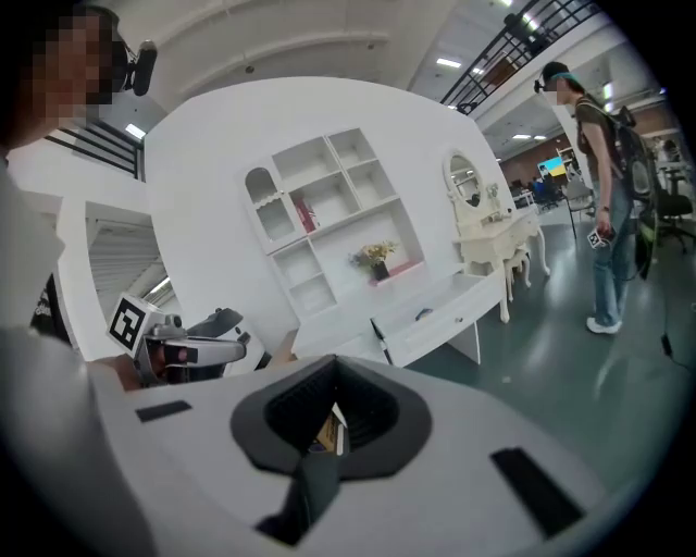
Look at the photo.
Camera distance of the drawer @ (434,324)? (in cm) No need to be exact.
55 centimetres.
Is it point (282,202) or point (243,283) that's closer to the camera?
Point (282,202).
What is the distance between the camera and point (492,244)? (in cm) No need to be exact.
98 centimetres.
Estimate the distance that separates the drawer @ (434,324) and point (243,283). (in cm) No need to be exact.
135 centimetres.
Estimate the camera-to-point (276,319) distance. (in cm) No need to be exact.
130 centimetres.
